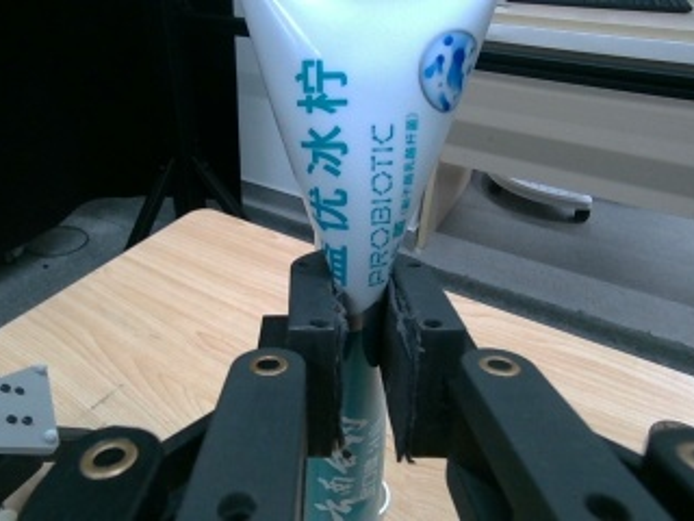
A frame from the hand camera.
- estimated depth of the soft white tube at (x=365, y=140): 7 centimetres.
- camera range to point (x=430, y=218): 158 centimetres.
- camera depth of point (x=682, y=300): 147 centimetres.
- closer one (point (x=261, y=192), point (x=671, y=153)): Point (x=671, y=153).
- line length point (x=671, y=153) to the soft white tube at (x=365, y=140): 135 centimetres.
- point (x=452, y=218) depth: 180 centimetres.
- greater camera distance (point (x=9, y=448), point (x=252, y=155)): Point (x=252, y=155).
